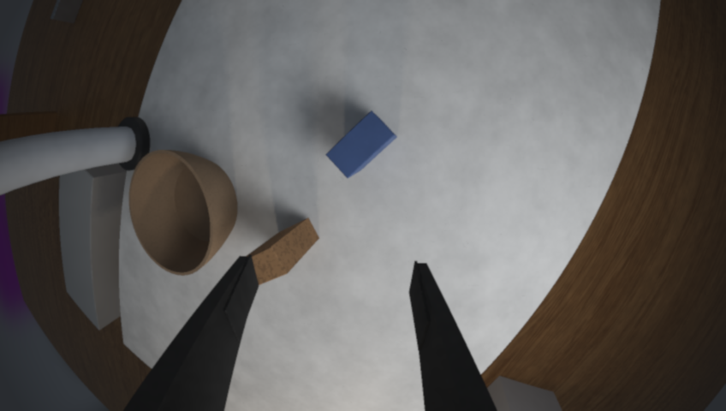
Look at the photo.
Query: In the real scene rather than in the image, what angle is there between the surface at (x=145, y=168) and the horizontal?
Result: 83°
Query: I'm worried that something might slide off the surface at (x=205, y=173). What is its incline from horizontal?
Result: 82°
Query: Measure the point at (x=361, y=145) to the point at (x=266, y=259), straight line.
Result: 13.5 cm
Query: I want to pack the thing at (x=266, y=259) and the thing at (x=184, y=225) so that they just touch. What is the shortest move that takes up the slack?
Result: 4.7 cm
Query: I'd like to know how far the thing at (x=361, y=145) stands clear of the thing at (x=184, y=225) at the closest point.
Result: 14.0 cm
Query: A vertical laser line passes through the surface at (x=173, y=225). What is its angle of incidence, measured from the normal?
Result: 73°
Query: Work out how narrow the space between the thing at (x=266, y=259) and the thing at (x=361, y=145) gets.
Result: 8.8 cm
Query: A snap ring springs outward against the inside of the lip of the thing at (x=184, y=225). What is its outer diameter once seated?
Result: 15.1 cm
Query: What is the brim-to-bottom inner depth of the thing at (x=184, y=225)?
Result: 7.7 cm
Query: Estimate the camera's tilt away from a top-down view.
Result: 15°
